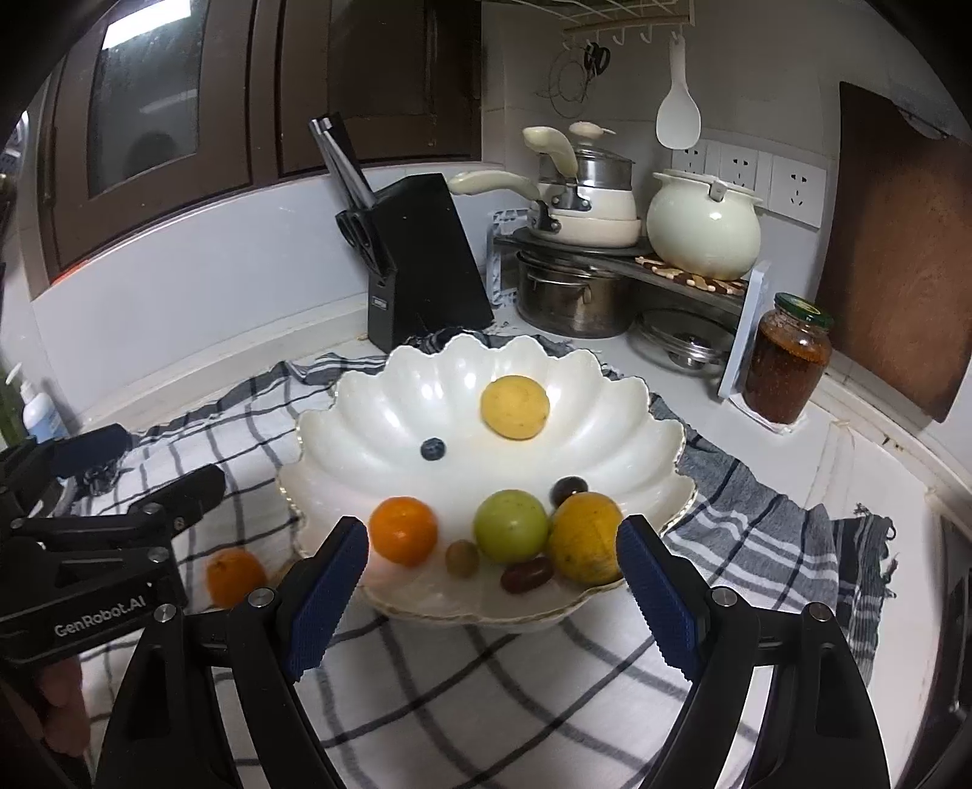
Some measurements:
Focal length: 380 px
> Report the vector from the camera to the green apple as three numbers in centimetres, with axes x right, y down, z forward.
(1.2, 6.4, 21.6)
